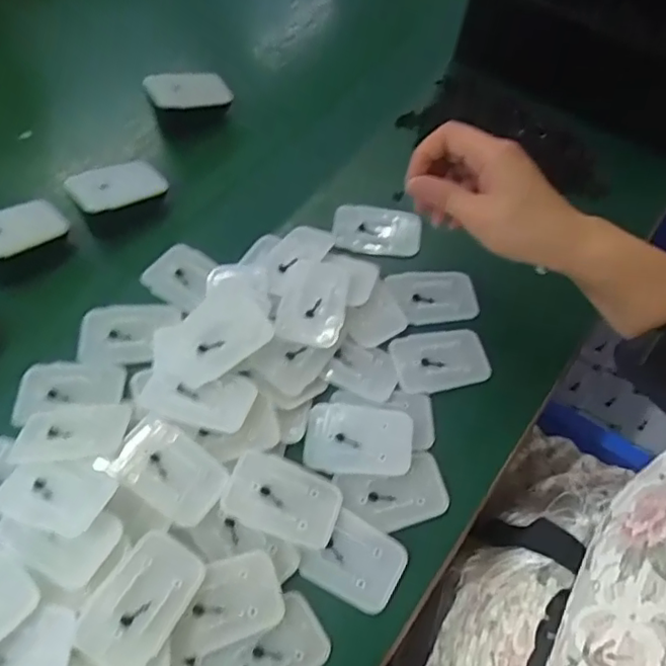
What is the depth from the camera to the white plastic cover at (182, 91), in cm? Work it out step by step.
Opposite edges: (145, 92), (231, 91)
Actual size across the line of sight ~ 7.5 cm
Size in pixels = sqrt((231 - 145)**2 + (92 - 91)**2) = 86 px
Focal length ~ 590 px
Distance = focal length * actual size / size in pixels = 590 * 7.5 / 86 = 51.5 cm
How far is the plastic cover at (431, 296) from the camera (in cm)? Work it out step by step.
Opposite edges: (396, 300), (475, 292)
Actual size across the line of sight ~ 6.2 cm
Size in pixels = sqrt((475 - 396)**2 + (300 - 292)**2) = 79 px
Distance = focal length * actual size / size in pixels = 590 * 6.2 / 79 = 46.3 cm
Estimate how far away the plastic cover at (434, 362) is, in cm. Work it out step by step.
Opposite edges: (395, 370), (484, 350)
Actual size across the line of sight ~ 6.7 cm
Size in pixels = sqrt((484 - 395)**2 + (370 - 350)**2) = 91 px
Distance = focal length * actual size / size in pixels = 590 * 6.7 / 91 = 43.4 cm
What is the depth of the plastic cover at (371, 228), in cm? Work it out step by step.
Opposite edges: (331, 226), (420, 237)
Actual size across the line of sight ~ 7.3 cm
Size in pixels = sqrt((420 - 331)**2 + (237 - 226)**2) = 90 px
Distance = focal length * actual size / size in pixels = 590 * 7.3 / 90 = 47.9 cm
